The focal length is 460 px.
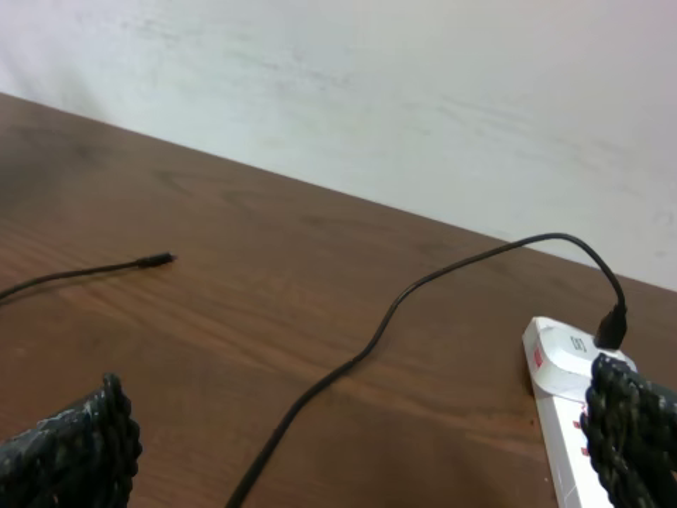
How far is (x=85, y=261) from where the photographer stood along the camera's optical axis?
39.1 centimetres

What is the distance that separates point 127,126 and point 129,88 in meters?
0.054

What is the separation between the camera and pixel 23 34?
24.97 inches

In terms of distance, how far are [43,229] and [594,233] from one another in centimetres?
61.8

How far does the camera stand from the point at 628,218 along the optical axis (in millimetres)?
560

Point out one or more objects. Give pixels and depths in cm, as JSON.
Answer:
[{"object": "white wall", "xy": [467, 98], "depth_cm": 53.8}, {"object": "socket", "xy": [562, 384], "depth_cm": 32.2}]

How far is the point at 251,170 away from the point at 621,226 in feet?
1.597

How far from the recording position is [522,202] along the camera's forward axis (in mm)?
580

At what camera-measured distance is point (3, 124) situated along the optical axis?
23.29 inches

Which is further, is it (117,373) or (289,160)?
(289,160)

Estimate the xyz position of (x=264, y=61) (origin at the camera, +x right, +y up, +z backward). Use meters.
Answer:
(-0.092, 0.241, -0.573)

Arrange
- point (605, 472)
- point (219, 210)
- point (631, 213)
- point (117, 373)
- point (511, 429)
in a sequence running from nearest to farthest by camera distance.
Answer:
point (605, 472) < point (117, 373) < point (511, 429) < point (219, 210) < point (631, 213)

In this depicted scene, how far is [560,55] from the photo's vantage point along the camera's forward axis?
499mm

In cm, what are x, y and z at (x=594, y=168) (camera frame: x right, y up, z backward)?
(31.0, 10.3, -54.2)

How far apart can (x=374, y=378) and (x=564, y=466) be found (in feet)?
0.444

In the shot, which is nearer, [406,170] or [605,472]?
[605,472]

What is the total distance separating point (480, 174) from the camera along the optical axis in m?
0.576

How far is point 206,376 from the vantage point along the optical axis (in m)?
0.312
